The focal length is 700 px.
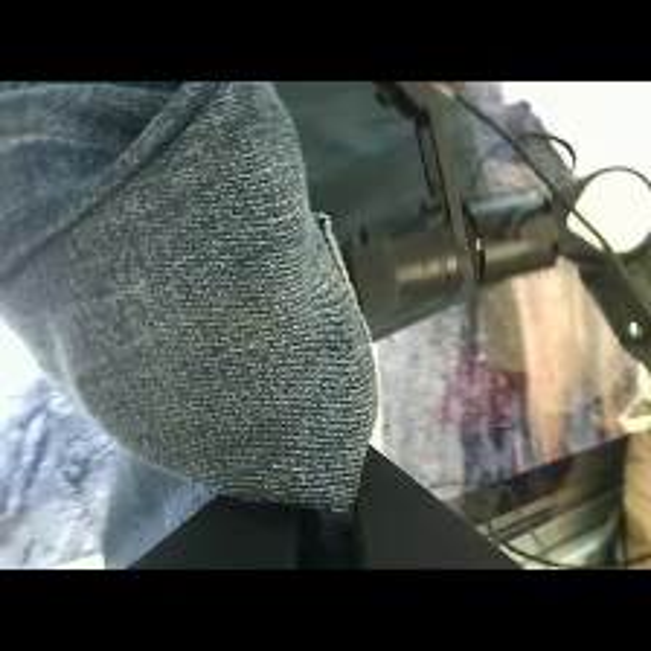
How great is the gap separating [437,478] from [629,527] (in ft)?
1.04

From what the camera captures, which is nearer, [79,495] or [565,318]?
[79,495]

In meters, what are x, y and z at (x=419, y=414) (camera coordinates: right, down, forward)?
(0.112, 0.075, 0.686)

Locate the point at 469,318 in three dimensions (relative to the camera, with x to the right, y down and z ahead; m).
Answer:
(0.172, -0.021, 0.734)

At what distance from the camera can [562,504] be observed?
0.82m

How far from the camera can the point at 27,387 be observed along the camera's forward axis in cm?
44.6

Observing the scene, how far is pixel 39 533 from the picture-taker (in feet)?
1.48

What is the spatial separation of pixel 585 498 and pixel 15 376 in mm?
685

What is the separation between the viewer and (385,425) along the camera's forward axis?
0.66 m

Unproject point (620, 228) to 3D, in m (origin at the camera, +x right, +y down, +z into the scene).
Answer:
(0.412, -0.144, 0.913)

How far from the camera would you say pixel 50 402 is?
1.492ft

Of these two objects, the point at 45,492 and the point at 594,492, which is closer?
the point at 45,492

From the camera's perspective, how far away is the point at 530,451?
2.607ft

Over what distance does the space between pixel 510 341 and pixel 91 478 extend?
0.49m

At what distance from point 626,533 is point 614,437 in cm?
12.0

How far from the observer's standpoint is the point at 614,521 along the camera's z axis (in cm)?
88.7

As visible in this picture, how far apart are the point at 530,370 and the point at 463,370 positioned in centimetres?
11.7

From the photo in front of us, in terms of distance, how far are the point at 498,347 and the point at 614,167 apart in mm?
315

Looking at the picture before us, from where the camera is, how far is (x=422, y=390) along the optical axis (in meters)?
0.69

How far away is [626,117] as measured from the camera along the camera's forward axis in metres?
0.94

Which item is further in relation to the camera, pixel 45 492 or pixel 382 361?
pixel 382 361
